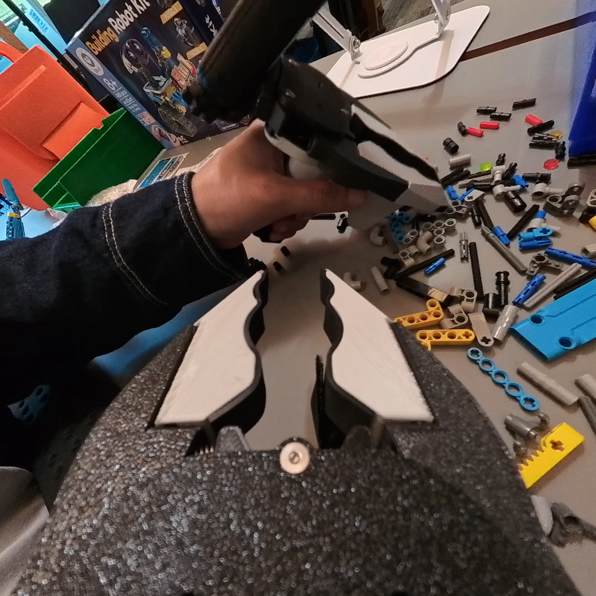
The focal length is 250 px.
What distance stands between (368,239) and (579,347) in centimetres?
15.3

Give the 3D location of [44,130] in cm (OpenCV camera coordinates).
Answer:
(-64.3, -42.6, 63.4)

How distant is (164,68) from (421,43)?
423 millimetres

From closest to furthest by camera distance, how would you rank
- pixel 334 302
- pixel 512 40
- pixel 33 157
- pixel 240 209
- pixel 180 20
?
pixel 334 302 < pixel 240 209 < pixel 512 40 < pixel 180 20 < pixel 33 157

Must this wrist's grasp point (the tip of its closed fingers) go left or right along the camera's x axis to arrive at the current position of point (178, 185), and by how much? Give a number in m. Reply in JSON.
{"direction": "left", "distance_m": 0.089}

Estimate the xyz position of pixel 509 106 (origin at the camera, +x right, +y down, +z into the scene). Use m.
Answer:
(0.201, -0.182, 0.238)

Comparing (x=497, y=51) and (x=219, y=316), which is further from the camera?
(x=497, y=51)

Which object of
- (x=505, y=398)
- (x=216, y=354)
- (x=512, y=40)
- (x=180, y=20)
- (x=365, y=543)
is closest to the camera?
(x=365, y=543)

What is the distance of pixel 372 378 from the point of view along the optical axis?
7.3cm

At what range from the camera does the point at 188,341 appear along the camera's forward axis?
86 millimetres

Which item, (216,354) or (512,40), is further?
(512,40)

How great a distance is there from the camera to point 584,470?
4.46 inches

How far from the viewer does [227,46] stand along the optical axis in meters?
0.119

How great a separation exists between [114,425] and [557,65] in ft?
1.386

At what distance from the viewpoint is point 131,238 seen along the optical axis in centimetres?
18.6

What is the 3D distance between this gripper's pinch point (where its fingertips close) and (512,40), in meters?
0.389

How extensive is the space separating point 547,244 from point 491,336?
76mm

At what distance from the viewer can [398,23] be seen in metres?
1.973

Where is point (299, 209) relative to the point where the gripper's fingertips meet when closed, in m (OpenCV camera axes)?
(0.002, -0.050, 0.032)

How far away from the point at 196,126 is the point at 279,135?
535 millimetres

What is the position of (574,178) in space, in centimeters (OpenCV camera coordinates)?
(19.8, -8.6, 17.9)

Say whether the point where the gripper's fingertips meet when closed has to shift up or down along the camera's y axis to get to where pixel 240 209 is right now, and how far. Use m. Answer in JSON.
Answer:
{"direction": "up", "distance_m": 0.050}

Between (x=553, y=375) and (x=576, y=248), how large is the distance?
86 mm

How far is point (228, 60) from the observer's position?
0.403 ft

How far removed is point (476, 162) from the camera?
8.75 inches

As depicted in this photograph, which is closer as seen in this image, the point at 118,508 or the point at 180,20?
the point at 118,508

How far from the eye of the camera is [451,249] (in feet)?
0.616
